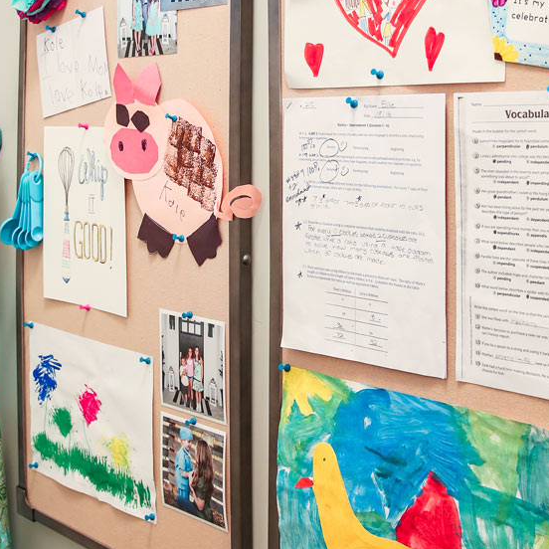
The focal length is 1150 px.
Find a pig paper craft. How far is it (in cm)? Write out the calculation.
Position in the image: (171, 166)
Edge pixels: (118, 65), (214, 256)
Size in pixels = √((214 − 118)² + (256 − 65)²) = 214 px
Real size ≈ 26.2 cm
Distance from the camera = focal length × real size / size in pixels = 1150 × 26.2 / 214 = 140.8 cm
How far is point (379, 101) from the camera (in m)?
1.180
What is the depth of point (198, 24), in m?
1.360
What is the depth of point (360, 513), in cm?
122.0
